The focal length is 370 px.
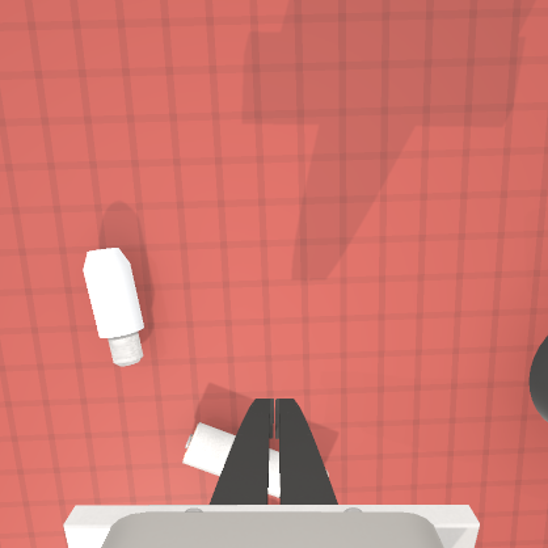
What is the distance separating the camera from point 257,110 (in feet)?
0.516

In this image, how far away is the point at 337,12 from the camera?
0.154 meters

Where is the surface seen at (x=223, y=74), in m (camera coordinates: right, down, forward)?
(-0.020, -0.080, 0.156)

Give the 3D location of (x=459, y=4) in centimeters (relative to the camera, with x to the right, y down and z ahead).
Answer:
(7.4, -10.6, 15.4)

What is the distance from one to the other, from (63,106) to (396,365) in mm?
181

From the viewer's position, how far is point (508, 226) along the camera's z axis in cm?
16.1

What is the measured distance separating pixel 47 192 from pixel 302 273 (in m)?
0.113

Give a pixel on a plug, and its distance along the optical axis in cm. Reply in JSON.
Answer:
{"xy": [114, 303], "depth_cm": 14.7}

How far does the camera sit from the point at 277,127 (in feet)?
0.518

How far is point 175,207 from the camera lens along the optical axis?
0.161 m

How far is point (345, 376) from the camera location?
6.58 inches

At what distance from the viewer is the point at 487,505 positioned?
0.567ft

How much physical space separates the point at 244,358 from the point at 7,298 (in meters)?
0.108

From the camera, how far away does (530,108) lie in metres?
0.157
